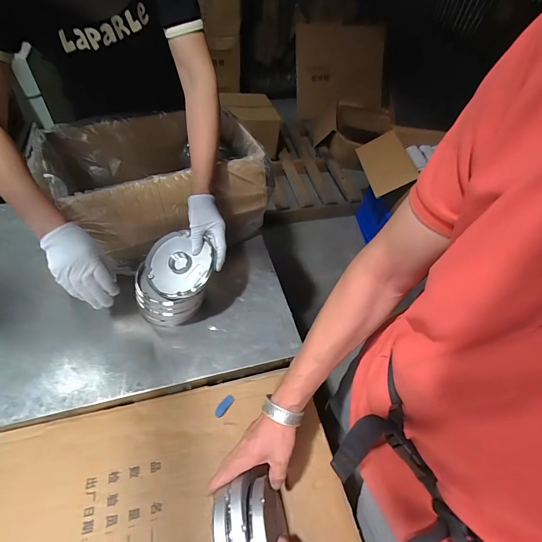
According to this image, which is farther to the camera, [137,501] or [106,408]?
[106,408]

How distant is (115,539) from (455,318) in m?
0.556

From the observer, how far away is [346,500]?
529 mm

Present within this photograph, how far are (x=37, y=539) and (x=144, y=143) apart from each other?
30.24 inches

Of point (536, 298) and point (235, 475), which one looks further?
point (235, 475)

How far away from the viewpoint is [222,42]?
5.590ft

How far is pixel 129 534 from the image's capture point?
47.5 centimetres

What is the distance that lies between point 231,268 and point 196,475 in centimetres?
42.8

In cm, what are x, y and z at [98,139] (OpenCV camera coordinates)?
(-38.2, -29.0, 71.1)

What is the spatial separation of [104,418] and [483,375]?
59.2 cm

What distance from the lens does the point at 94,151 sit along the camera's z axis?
720 mm

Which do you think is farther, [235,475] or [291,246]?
[291,246]

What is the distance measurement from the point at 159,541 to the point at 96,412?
23.2 centimetres

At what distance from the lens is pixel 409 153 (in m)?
1.591

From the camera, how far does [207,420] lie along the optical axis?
0.587 metres

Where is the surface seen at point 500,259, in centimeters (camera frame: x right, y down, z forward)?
(16.4, -0.8, 23.0)

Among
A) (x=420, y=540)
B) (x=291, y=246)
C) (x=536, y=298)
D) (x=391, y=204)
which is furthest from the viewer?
(x=291, y=246)

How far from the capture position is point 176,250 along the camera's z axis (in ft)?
2.121

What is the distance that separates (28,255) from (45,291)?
124 mm

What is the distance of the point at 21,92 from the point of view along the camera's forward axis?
1186 millimetres

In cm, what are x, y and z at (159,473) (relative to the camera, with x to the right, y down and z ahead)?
(-18.2, 33.2, 52.8)

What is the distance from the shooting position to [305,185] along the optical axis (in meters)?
1.813

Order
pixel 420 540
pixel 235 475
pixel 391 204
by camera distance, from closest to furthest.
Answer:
pixel 420 540 < pixel 235 475 < pixel 391 204
